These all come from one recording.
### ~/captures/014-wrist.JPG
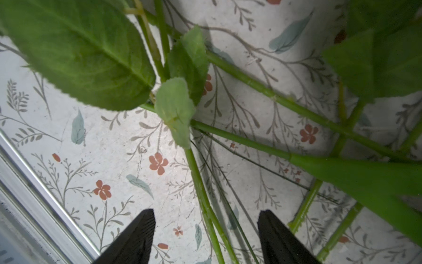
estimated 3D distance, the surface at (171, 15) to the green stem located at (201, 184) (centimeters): 12.1
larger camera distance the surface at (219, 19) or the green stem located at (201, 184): green stem located at (201, 184)
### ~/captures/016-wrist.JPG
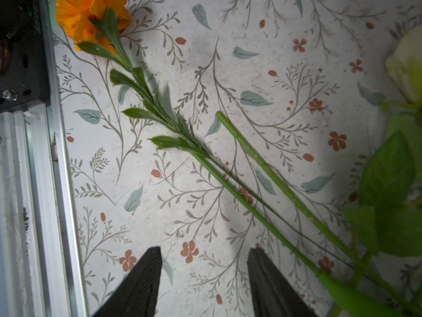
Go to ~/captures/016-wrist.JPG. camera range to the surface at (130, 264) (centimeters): 17.7
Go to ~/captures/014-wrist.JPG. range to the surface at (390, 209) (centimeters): 10.6
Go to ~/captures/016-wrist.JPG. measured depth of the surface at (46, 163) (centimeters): 19.2
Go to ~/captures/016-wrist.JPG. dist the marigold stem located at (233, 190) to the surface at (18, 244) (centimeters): 23.9
